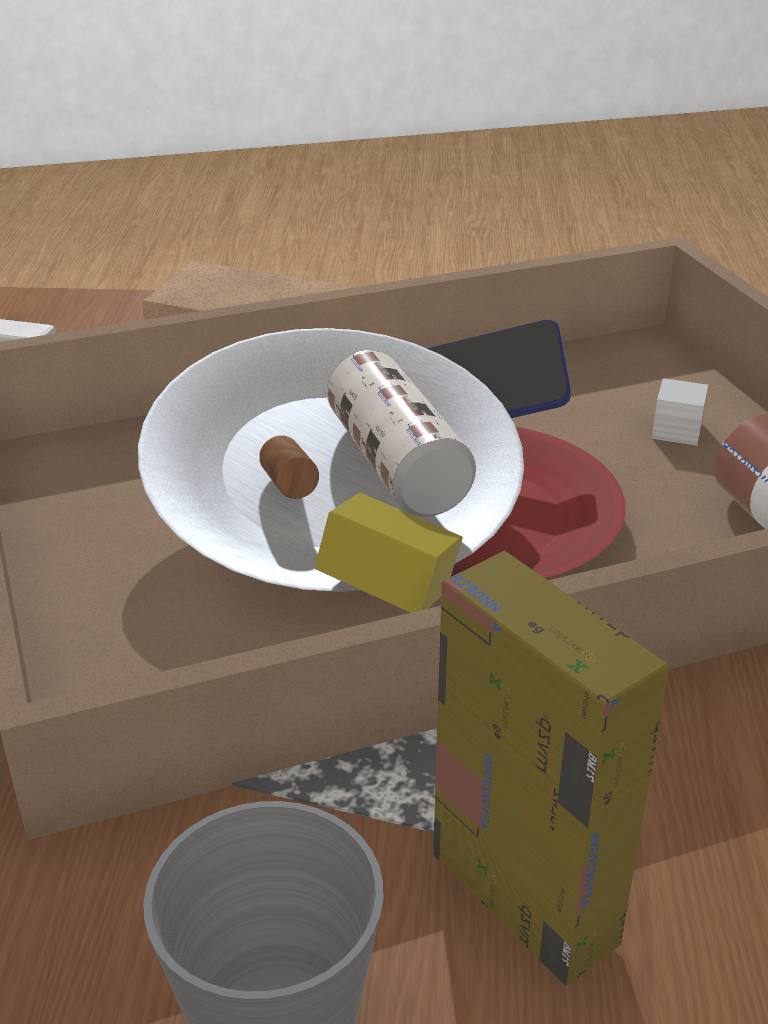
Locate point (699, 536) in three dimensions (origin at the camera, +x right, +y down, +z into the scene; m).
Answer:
(0.207, 0.016, 0.804)

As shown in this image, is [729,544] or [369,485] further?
[369,485]

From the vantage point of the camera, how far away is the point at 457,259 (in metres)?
3.252

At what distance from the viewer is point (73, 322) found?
1.074 metres

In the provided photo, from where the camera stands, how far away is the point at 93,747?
584mm

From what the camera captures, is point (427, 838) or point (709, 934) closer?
point (709, 934)

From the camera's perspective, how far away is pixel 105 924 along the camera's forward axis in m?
0.561

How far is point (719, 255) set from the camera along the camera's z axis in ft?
10.729

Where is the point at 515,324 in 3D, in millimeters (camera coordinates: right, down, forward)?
(108, -154, 1008)

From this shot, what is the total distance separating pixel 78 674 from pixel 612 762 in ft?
1.149

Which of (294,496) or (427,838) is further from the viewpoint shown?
(294,496)

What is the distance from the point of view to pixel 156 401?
80.8 cm

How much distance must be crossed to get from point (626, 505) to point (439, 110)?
3.513m

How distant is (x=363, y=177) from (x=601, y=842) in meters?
3.487

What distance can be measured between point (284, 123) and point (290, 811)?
376.1 cm

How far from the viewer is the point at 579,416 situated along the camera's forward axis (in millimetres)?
932

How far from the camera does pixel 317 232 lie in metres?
3.408
